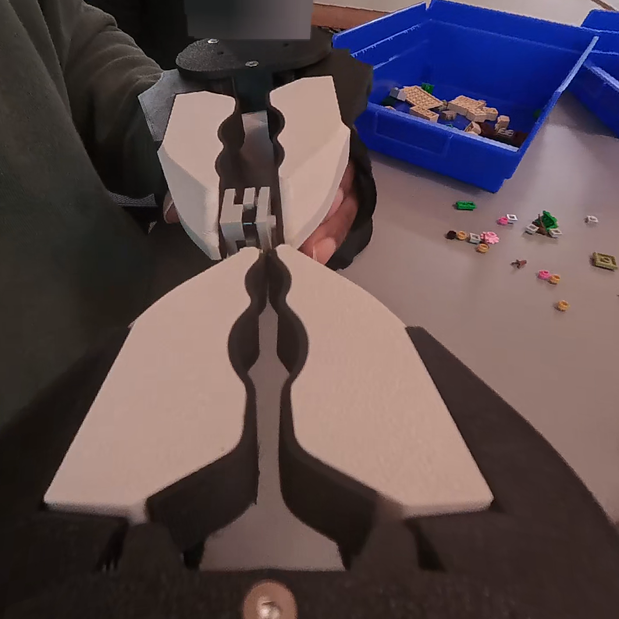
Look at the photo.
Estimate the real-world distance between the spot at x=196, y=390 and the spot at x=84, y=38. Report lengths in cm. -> 37.0 centimeters
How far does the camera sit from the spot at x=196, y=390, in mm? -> 80 millimeters
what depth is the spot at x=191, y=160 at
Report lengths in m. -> 0.156 meters
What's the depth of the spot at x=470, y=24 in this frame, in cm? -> 62.3 centimeters
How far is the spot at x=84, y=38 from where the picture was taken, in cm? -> 33.2 centimeters
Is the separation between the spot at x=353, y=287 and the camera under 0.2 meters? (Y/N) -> Y
